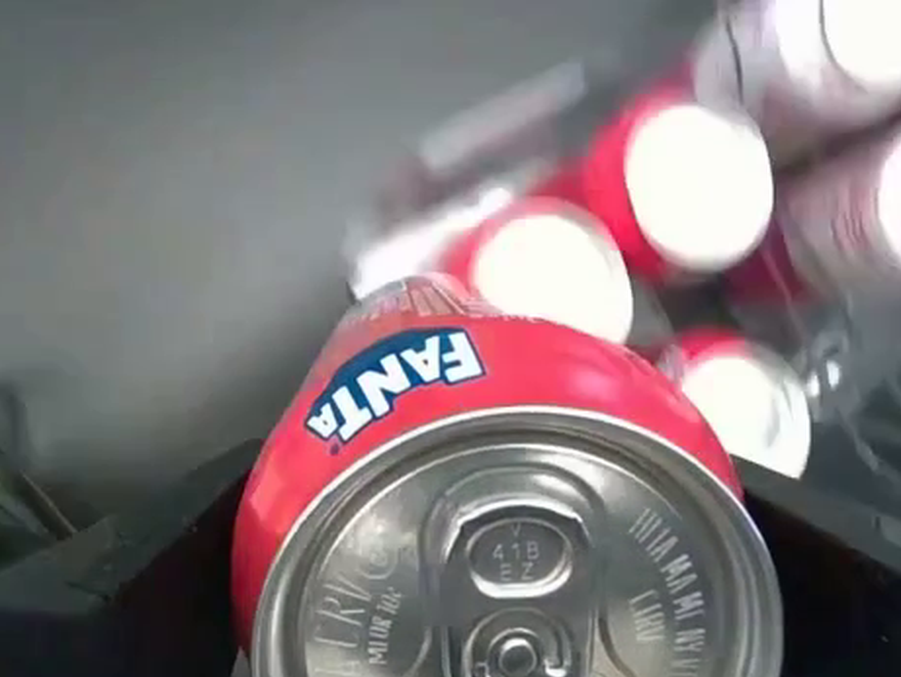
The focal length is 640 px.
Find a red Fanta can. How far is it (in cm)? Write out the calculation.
Position in the image: (509, 513)
Edges: (245, 489), (741, 489)
Size in the image = 741 - 245 = 496 px
True size ~ 5.6 cm
Depth = focal length * true size / size in the image = 640 * 5.6 / 496 = 7.2 cm
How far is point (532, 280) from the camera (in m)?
0.213
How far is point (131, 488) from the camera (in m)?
0.320
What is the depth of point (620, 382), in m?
0.070
